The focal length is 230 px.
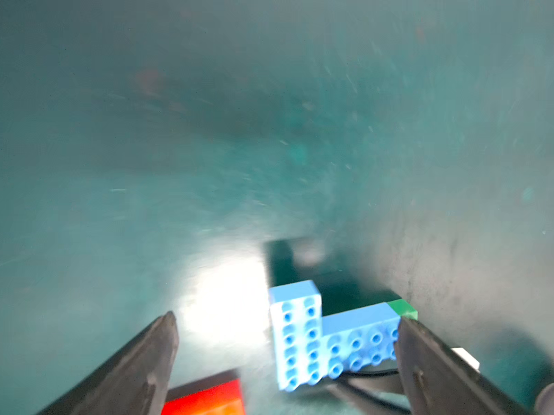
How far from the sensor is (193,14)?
0.145 metres

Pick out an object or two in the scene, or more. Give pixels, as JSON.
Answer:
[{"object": "white brick", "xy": [466, 357]}]

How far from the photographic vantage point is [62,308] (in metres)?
0.170

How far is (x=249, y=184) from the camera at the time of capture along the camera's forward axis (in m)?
0.173

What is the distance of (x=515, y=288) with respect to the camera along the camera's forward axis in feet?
0.782

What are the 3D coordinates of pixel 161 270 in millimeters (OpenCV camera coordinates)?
(-84, 43, 176)

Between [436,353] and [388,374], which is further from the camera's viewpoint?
[388,374]

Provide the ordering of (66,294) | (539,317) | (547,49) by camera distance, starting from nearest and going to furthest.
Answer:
(66,294) → (547,49) → (539,317)

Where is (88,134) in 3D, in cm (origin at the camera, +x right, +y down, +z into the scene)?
(-11.8, -4.3, 15.1)

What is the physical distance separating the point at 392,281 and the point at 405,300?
0.026 meters

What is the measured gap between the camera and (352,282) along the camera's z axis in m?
0.204

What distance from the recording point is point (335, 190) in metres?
0.184

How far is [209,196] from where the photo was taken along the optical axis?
17.0cm

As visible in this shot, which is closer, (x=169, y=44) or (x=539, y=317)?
(x=169, y=44)

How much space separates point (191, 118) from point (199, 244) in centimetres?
8.4

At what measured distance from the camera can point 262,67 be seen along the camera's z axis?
158 millimetres

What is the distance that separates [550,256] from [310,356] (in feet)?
0.944

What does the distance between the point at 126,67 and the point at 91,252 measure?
0.116 m
